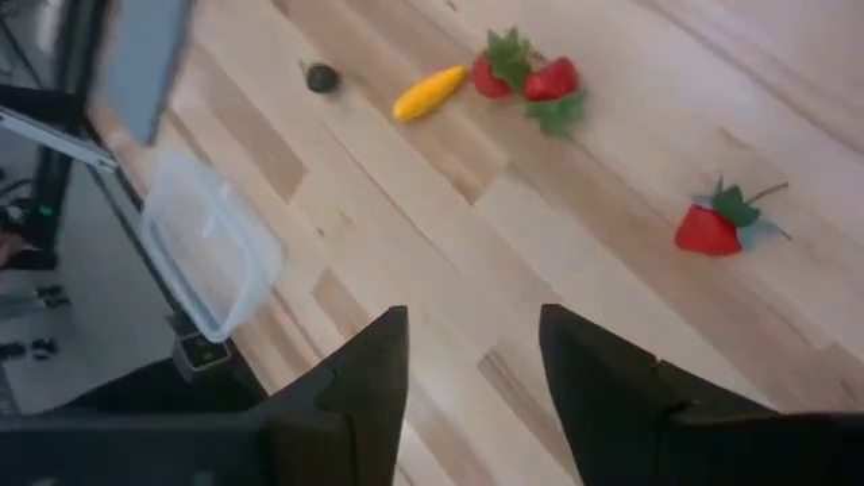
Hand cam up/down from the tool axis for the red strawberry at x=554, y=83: up
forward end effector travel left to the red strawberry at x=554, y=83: 16.7 centimeters
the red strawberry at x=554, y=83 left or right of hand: right
